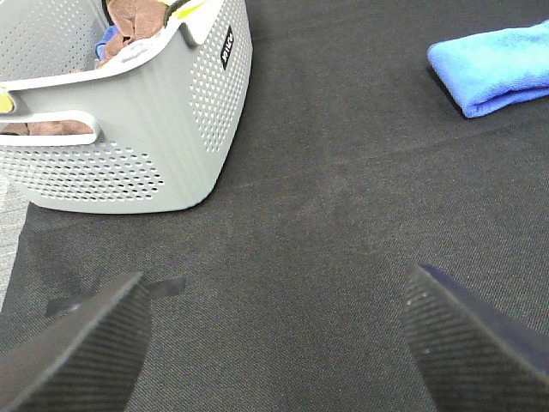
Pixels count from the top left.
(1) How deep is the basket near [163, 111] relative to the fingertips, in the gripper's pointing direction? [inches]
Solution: 9.9
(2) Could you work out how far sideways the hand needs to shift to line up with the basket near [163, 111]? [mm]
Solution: left by 88
